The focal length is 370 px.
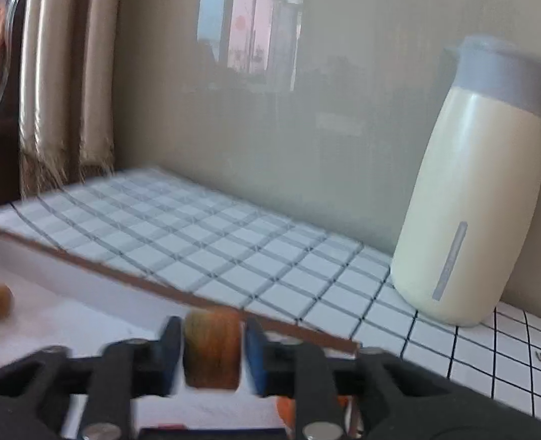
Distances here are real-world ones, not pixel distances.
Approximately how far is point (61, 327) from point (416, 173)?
0.415 metres

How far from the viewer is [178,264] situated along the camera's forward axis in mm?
370

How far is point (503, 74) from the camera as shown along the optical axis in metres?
0.269

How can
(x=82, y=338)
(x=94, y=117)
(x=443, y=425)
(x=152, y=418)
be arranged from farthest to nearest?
(x=94, y=117), (x=82, y=338), (x=152, y=418), (x=443, y=425)

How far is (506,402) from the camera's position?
0.249m

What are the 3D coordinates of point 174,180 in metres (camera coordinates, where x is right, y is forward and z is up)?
(-0.154, 0.592, 0.065)

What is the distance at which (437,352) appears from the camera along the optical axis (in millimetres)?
304

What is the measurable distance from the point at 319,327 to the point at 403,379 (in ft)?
0.799

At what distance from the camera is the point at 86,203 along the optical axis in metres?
0.463

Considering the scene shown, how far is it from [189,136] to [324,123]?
23.4 centimetres

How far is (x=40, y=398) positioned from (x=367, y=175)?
460 mm

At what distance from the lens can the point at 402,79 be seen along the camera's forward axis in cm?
41.9

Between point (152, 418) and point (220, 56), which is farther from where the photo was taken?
point (220, 56)

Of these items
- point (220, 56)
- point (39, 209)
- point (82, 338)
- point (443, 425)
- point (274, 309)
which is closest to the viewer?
point (443, 425)

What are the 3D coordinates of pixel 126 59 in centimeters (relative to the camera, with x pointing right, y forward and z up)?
(-25.9, 62.4, 30.6)

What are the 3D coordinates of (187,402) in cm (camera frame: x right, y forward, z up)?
(-5.0, 21.4, -11.6)

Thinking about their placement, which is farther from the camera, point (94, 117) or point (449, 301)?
point (94, 117)

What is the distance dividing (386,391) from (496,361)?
0.315 m

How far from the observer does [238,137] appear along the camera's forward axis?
0.555 meters

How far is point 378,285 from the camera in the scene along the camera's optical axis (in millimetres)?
395

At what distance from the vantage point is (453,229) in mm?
317

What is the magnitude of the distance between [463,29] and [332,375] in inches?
17.35

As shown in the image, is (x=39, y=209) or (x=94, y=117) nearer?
(x=39, y=209)
